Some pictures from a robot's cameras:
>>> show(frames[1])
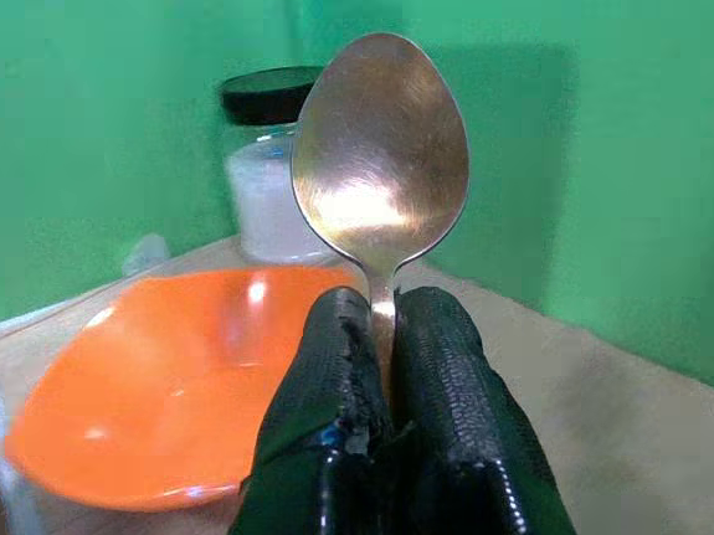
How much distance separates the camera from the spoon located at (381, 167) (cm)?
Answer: 12.1 cm
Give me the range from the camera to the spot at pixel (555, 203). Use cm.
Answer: 32.6 cm
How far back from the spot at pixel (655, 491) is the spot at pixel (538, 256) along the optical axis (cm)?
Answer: 10.0 cm
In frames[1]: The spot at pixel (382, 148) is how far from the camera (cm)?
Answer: 12.1 cm
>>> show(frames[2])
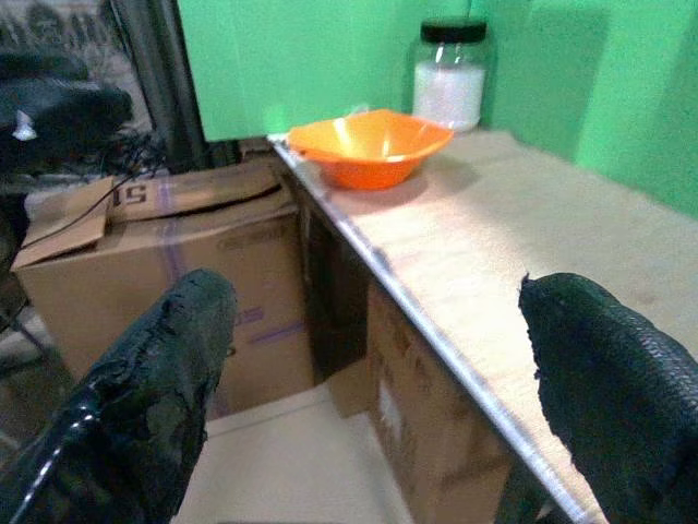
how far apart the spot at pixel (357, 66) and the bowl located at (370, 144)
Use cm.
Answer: 19.3 cm
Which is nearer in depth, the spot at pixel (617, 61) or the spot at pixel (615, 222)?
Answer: the spot at pixel (615, 222)
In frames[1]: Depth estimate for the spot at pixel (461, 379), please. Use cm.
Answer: 6.7 cm
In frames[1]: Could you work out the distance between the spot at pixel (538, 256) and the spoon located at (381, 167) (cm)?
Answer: 25.9 cm
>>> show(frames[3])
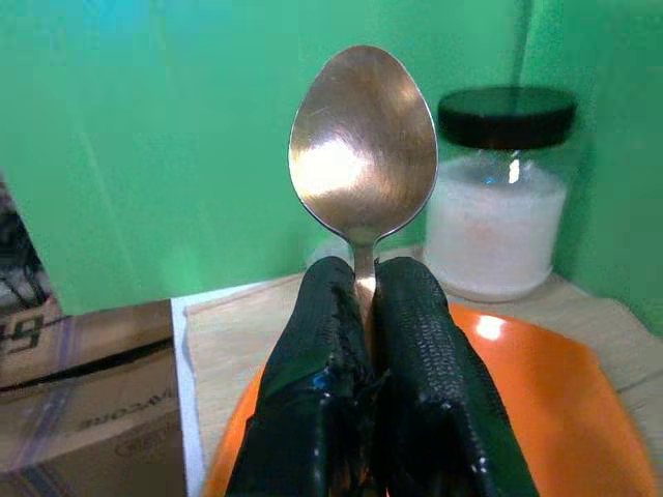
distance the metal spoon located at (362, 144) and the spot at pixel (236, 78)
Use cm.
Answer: 25.0 cm
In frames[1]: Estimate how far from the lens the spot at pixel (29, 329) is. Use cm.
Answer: 40.1 cm
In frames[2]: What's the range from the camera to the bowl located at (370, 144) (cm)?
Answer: 59.1 cm
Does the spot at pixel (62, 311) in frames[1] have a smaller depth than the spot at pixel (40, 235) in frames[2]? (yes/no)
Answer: yes
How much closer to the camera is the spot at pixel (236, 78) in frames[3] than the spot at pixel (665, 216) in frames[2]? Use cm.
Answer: 10.4 cm
